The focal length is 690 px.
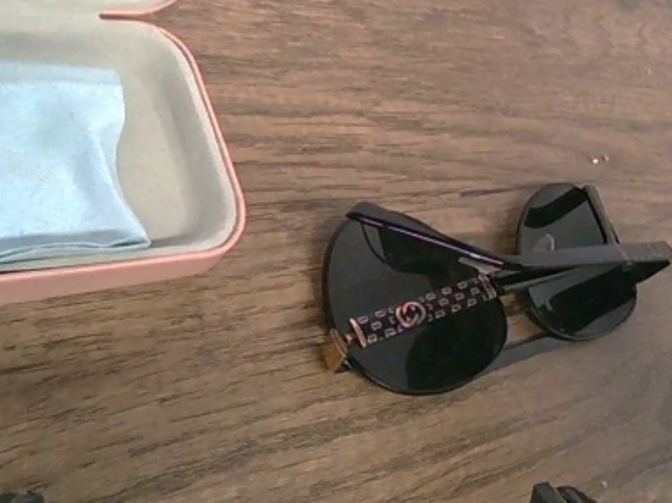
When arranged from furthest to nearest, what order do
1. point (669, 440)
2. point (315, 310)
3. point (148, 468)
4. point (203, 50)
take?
1. point (669, 440)
2. point (203, 50)
3. point (315, 310)
4. point (148, 468)

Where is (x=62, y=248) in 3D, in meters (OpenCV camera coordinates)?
(-0.060, -0.001, 0.147)

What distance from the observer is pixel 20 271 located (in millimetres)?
136

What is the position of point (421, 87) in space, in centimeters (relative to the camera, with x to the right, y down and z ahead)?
(3.0, -5.9, 25.3)

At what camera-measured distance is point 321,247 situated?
19.8 centimetres

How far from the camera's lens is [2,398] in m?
0.137

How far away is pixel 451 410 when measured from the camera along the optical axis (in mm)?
196

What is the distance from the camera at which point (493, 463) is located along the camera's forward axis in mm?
195

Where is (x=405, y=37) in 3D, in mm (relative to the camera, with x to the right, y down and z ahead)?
(25, -79, 261)

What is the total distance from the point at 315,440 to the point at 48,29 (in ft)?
0.395

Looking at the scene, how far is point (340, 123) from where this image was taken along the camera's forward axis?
0.733ft

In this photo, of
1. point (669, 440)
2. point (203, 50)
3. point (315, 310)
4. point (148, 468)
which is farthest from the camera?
point (669, 440)

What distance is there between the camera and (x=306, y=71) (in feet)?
0.743

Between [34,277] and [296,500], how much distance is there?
79 mm

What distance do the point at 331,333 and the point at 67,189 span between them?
0.076m

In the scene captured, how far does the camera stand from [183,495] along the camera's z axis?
0.485ft

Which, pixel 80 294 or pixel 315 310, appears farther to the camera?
pixel 315 310

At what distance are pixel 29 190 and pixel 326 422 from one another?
9.1cm

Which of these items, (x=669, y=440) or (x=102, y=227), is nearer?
(x=102, y=227)

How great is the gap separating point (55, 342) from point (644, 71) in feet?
1.009

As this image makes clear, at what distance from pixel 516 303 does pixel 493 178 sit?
4.8cm

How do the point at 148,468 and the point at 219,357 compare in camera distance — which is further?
the point at 219,357

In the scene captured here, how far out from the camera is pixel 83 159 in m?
0.160
